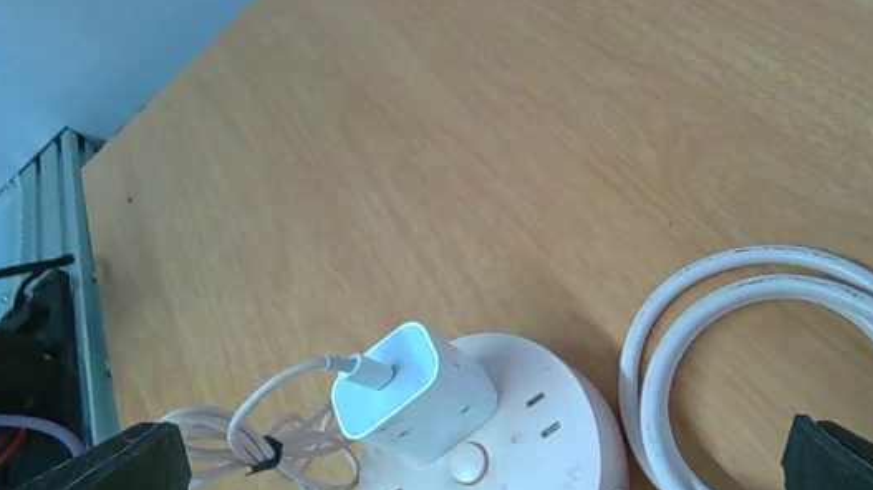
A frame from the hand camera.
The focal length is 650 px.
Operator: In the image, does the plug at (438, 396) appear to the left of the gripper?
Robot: Yes
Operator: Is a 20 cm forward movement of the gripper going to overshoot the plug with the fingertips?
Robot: Yes
